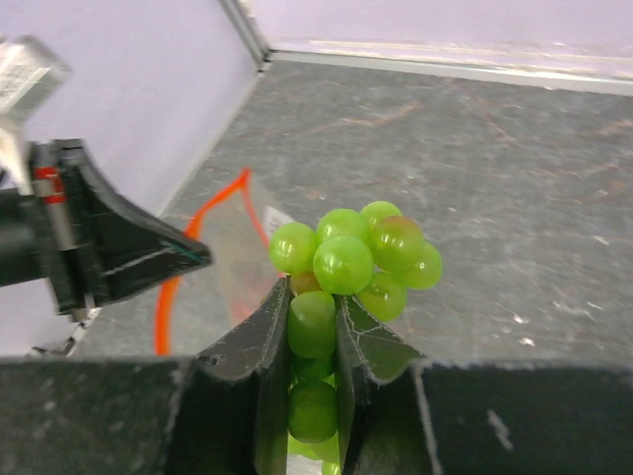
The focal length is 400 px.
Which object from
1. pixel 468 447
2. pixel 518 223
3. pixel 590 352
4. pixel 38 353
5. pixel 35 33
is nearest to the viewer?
pixel 468 447

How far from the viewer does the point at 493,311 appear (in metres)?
0.44

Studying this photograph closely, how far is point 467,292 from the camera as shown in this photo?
46.0 cm

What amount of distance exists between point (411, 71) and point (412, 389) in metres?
0.70

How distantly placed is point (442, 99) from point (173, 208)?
491 millimetres

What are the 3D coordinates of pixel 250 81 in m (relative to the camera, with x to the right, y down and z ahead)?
(-0.136, -0.321, 0.815)

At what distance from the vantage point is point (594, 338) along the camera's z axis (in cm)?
39.3

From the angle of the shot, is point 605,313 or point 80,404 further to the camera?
point 605,313

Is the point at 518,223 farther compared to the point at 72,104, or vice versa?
the point at 72,104

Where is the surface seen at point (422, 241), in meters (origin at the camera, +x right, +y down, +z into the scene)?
(0.035, 0.001, 0.133)

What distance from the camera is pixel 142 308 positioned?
63.4 cm

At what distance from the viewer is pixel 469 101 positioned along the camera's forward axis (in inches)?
23.03

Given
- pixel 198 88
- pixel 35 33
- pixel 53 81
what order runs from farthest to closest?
pixel 198 88 → pixel 35 33 → pixel 53 81

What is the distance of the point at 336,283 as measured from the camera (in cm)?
11.8

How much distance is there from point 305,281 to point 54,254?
16.7cm

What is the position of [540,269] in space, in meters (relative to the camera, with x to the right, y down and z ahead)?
(0.251, 0.036, 0.442)

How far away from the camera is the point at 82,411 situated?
0.104 feet

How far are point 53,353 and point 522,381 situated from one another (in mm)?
821

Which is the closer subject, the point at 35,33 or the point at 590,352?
the point at 590,352

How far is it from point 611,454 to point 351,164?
23.51 inches

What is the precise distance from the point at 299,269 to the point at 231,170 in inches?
23.92

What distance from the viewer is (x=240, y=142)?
28.93 inches

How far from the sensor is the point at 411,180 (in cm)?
55.8
